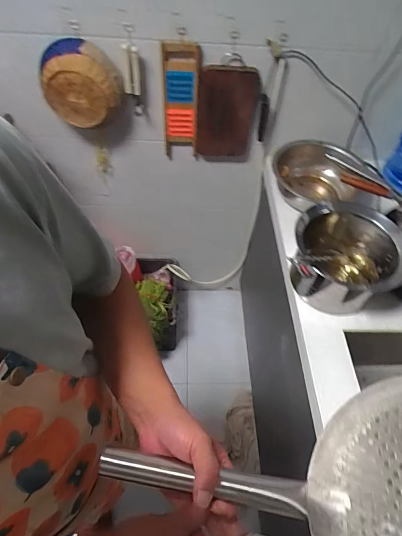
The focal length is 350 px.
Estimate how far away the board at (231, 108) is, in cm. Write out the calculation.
Edges: (231, 65), (225, 161)
True span: about 31.0 cm
Span in pixels = sqrt((231 - 225)^2 + (161 - 65)^2) = 96 px
Depth = focal length * true span / span in pixels = 350 * 31.0 / 96 = 113.0 cm
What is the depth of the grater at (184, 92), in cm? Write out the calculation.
Edges: (164, 40), (170, 158)
True span: about 36.5 cm
Span in pixels = sqrt((170 - 164)^2 + (158 - 40)^2) = 118 px
Depth = focal length * true span / span in pixels = 350 * 36.5 / 118 = 108.3 cm
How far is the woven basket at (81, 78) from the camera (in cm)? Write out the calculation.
Edges: (81, 38), (81, 128)
True span: about 25.7 cm
Span in pixels = 128 - 38 = 90 px
Depth = focal length * true span / span in pixels = 350 * 25.7 / 90 = 99.9 cm
